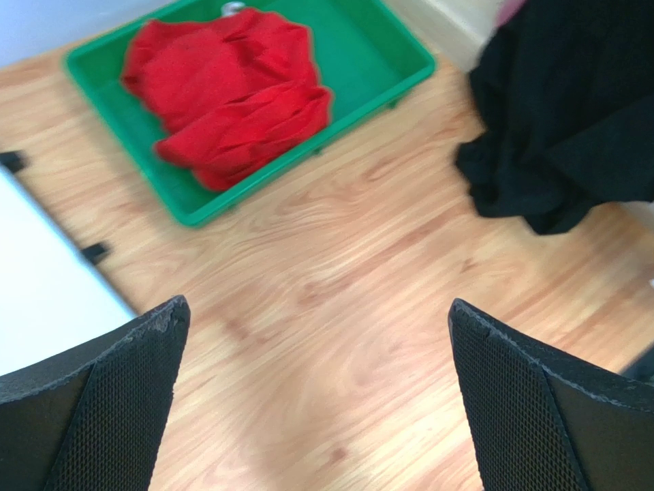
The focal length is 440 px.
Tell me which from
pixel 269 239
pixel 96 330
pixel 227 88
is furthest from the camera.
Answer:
pixel 269 239

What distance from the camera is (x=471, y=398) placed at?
12.4 cm

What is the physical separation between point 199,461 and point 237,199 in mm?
267

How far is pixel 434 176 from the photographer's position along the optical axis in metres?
0.573

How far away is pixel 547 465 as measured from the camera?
0.083 m

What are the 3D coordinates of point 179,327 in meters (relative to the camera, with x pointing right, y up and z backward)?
(-0.047, -0.026, -0.138)

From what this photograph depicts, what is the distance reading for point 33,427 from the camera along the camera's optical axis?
0.067 m

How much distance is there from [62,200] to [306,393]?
347mm

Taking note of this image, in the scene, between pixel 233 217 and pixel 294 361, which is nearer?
pixel 294 361

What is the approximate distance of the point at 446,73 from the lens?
2.057 ft

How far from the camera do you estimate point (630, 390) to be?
2.97 inches

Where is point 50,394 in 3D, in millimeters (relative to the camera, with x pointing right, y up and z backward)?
(-46, -25, -71)

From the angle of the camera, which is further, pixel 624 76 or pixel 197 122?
pixel 624 76

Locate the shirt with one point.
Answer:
(595, 112)

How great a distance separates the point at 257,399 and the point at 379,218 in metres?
0.251

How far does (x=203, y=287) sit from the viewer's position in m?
0.486

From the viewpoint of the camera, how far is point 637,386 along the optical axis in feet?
0.264

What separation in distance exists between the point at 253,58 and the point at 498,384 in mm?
513
